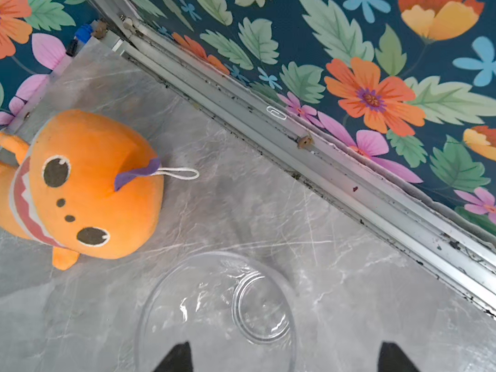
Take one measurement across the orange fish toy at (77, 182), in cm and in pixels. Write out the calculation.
Real size ~ 16.0 cm
Edge pixels: (14, 135), (150, 237)
Apparent size = sqrt((150 - 14)**2 + (237 - 135)**2) = 170 px
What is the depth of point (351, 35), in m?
0.208
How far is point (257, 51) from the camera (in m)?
0.303
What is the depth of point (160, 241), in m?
0.320
